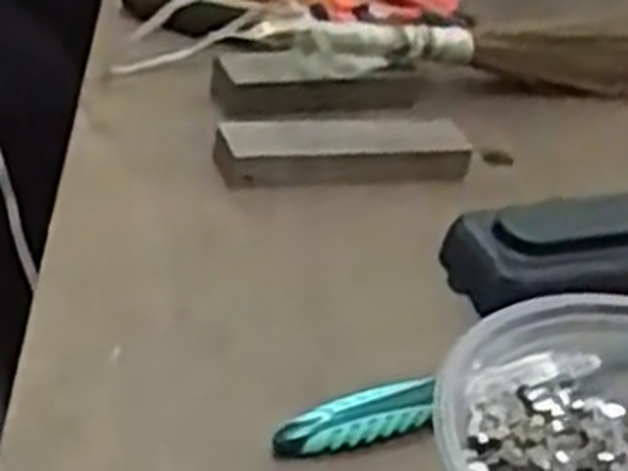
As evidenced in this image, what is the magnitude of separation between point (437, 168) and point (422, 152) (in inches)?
0.40

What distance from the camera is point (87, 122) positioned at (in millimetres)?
520

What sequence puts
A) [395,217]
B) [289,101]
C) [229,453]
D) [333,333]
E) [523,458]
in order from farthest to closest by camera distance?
[289,101] → [395,217] → [333,333] → [229,453] → [523,458]

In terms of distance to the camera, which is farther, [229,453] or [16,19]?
[16,19]

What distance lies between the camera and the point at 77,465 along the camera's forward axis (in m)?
0.362

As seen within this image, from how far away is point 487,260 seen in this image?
18.71 inches

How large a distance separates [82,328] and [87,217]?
66 mm

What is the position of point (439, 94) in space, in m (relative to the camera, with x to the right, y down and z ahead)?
(0.060, -0.067, 0.601)

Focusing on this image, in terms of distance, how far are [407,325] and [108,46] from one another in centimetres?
20.4

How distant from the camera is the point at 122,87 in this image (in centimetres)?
55.9

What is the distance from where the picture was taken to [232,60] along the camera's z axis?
22.04 inches

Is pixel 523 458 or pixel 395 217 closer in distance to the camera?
pixel 523 458

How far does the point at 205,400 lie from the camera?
1.301 feet

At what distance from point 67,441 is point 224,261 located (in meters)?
0.111

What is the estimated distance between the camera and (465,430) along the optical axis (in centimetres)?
34.0

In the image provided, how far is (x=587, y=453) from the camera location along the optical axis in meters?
0.348

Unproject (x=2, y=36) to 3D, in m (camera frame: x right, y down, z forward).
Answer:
(-0.233, -0.149, 0.923)

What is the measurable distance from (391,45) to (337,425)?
243 millimetres

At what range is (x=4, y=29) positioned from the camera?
36.29 inches

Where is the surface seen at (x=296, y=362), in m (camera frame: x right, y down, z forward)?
(-0.006, 0.044, 0.424)

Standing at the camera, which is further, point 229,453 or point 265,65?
point 265,65

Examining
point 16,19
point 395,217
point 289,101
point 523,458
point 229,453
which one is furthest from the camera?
point 16,19

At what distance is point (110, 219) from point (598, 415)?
0.200 meters
